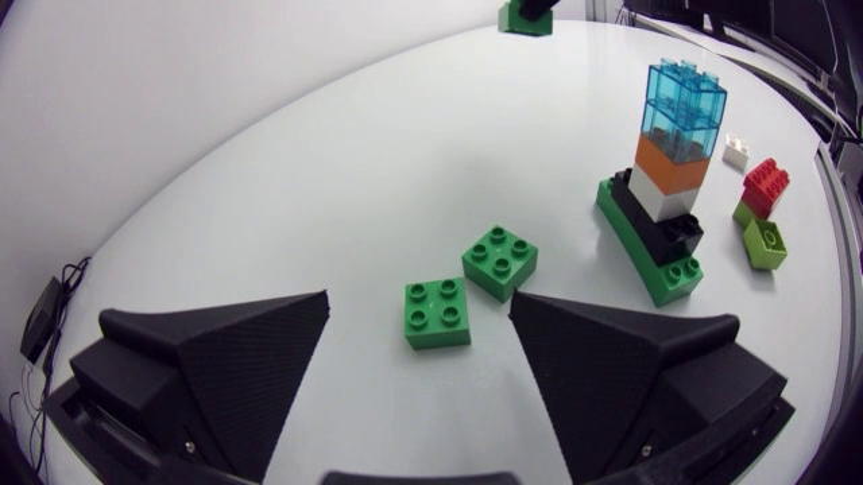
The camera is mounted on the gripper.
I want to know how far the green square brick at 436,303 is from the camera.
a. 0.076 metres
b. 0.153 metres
b

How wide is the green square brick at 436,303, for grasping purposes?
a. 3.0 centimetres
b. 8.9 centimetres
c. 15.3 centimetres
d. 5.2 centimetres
a

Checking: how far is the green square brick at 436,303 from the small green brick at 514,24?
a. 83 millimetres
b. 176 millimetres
b

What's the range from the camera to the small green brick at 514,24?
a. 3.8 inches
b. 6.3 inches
b

